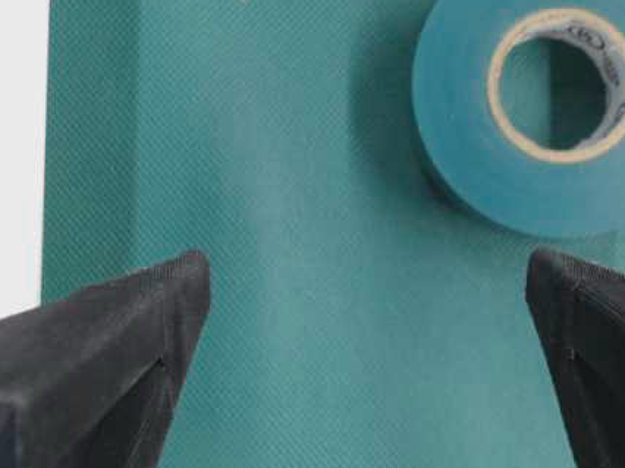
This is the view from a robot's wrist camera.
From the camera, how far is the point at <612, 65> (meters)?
about 0.223m
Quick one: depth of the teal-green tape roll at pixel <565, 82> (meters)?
about 0.234m
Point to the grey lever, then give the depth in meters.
I don't see any grey lever in this image.
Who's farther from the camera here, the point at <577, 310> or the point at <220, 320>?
the point at <220, 320>
